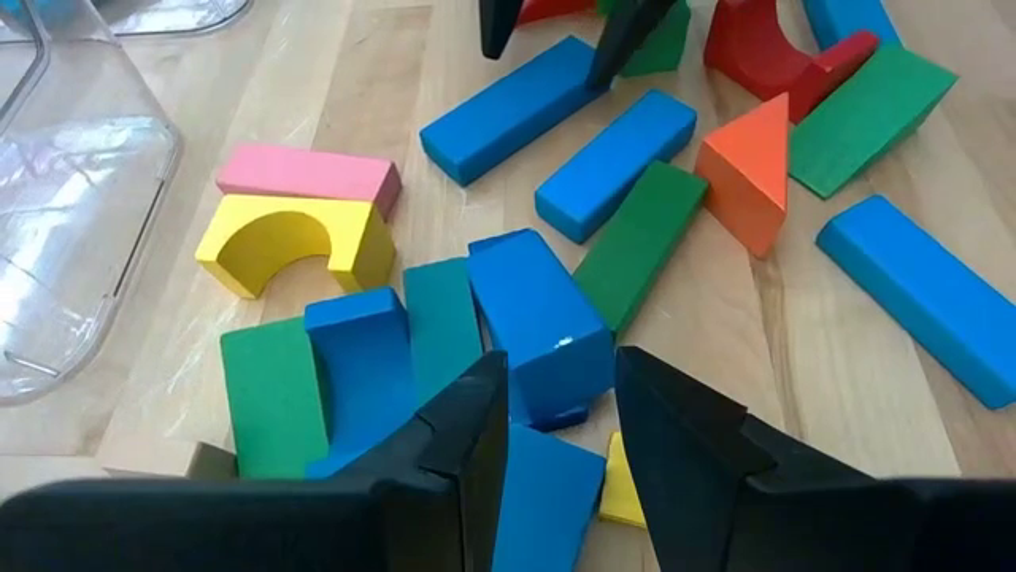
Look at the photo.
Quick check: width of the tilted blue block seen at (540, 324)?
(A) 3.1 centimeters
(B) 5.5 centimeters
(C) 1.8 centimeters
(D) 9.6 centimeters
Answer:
A
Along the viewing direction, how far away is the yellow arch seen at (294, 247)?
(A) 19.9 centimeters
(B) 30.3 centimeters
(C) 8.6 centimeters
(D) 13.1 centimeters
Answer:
A
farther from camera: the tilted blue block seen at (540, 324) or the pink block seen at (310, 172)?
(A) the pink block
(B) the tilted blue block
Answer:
A
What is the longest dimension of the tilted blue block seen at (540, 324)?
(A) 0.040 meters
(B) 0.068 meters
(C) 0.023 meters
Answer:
B
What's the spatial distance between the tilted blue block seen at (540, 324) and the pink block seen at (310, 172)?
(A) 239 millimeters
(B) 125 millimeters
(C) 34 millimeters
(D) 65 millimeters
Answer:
B
